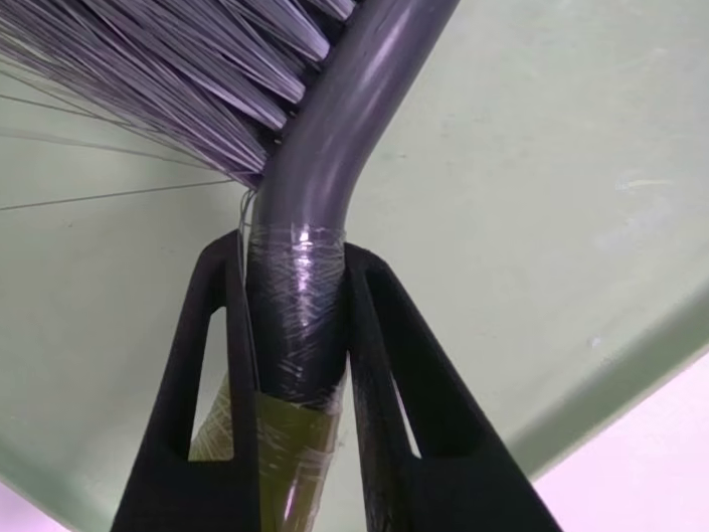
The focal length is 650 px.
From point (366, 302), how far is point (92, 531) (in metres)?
0.154

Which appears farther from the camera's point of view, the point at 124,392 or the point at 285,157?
the point at 124,392

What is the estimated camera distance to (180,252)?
0.597 feet

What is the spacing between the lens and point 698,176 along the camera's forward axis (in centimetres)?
18.4

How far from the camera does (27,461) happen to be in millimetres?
202

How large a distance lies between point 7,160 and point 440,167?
120 millimetres

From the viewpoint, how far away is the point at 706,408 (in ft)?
0.687

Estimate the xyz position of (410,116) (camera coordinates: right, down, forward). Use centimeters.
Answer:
(1.4, -3.9, 17.4)

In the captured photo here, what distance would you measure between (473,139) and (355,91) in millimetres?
67

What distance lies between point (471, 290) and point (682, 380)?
6.9 centimetres

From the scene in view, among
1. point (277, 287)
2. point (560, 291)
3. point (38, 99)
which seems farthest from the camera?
point (560, 291)

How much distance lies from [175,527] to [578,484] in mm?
175

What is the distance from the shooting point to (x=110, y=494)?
0.208 metres

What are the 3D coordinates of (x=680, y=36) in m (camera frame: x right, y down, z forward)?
(0.077, -0.055, 0.172)

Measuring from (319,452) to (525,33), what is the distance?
115mm

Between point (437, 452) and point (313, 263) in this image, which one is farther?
point (313, 263)

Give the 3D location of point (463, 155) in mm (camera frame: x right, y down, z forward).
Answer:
(27, -29, 178)

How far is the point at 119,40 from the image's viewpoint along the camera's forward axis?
4.67 inches

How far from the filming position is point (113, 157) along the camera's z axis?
172 mm

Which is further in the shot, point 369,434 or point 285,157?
point 285,157

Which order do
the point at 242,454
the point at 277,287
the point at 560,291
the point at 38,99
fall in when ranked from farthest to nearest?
1. the point at 560,291
2. the point at 38,99
3. the point at 277,287
4. the point at 242,454

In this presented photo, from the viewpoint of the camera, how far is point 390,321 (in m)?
0.112

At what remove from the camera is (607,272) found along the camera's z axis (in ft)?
0.627
